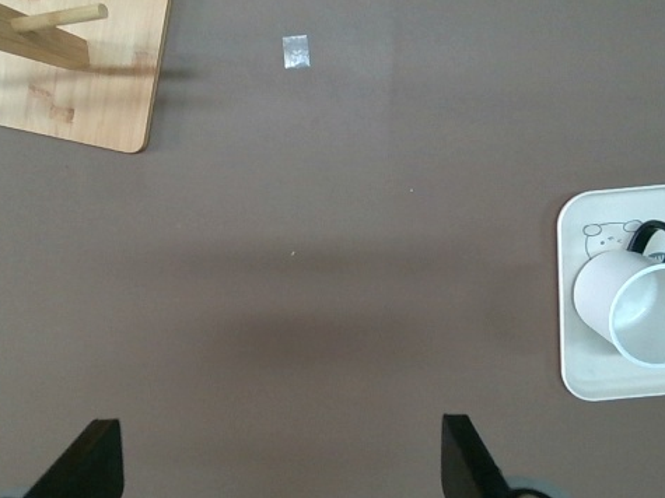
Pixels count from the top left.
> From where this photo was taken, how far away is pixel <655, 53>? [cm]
51.4 centimeters
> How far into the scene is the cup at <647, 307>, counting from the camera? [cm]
56.3 centimeters
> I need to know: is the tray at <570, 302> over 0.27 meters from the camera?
yes
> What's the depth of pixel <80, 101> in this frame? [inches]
19.6 inches
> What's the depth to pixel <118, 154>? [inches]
20.4 inches
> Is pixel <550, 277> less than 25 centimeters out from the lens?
no
